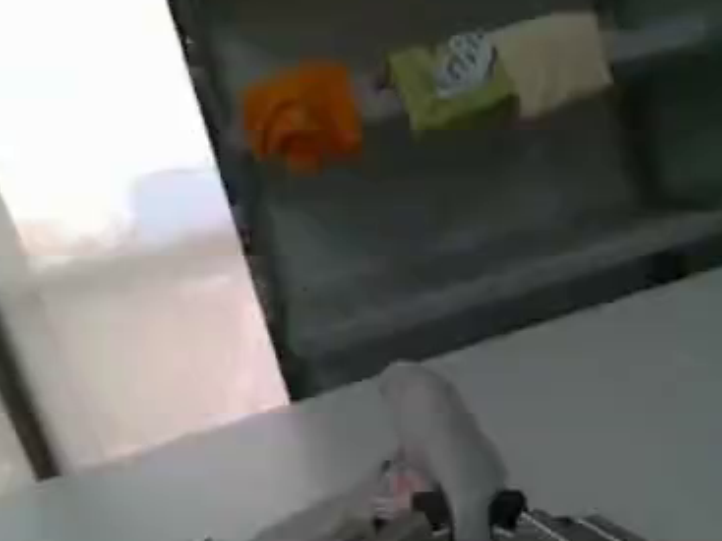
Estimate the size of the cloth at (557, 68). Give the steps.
Actual size ~ 14.8 cm
Edges: (541, 19), (568, 101)
Apparent size = sqrt((568 - 541)**2 + (101 - 19)**2) = 86 px
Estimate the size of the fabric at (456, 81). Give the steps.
Actual size ~ 18.0 cm
Edges: (402, 96), (503, 69)
Apparent size = sqrt((503 - 402)**2 + (96 - 69)**2) = 105 px
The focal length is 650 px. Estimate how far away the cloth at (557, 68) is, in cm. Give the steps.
Depth = focal length * actual size / apparent size = 650 * 14.8 / 86 = 111.9 cm
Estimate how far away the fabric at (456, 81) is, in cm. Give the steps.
Depth = focal length * actual size / apparent size = 650 * 18.0 / 105 = 111.4 cm
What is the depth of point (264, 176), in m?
1.403
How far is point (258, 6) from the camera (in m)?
1.349
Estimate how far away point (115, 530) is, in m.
0.444
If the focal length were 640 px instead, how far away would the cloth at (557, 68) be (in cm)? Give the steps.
Depth = focal length * actual size / apparent size = 640 * 14.8 / 86 = 110.1 cm
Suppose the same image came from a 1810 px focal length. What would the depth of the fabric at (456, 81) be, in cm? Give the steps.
Depth = focal length * actual size / apparent size = 1810 * 18.0 / 105 = 310.3 cm
